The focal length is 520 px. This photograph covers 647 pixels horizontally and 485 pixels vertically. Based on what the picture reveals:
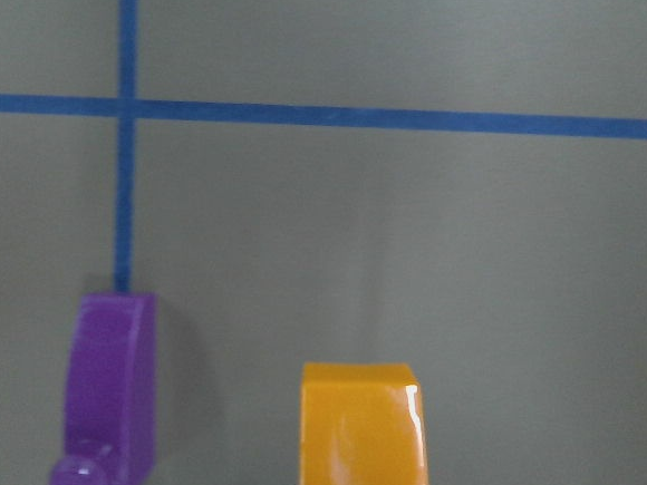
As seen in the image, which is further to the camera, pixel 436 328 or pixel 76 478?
pixel 436 328

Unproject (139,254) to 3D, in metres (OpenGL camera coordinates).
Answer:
(-0.099, -0.007, -0.275)

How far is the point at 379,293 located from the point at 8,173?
0.211 meters

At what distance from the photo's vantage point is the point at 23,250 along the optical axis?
278 millimetres

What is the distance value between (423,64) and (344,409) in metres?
0.190

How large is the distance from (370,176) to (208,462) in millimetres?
176

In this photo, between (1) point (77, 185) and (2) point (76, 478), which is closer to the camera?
(2) point (76, 478)

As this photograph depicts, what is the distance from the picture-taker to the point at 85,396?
24.2 cm

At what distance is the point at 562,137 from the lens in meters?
0.263

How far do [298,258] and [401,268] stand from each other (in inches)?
2.12

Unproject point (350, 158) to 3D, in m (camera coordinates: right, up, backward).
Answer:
(0.014, 0.044, -0.268)

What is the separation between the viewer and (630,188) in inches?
10.33

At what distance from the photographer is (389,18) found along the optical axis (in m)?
0.265

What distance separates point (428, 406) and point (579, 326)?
3.43 inches

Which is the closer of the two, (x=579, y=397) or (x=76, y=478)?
(x=76, y=478)

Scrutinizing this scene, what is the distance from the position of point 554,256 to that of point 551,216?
0.068 ft

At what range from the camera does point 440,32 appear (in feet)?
0.866

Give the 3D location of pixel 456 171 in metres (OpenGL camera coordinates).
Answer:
(0.068, 0.037, -0.266)

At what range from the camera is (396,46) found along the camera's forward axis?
265mm

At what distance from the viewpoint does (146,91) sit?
272 mm

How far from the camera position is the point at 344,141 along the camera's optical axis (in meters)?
0.268
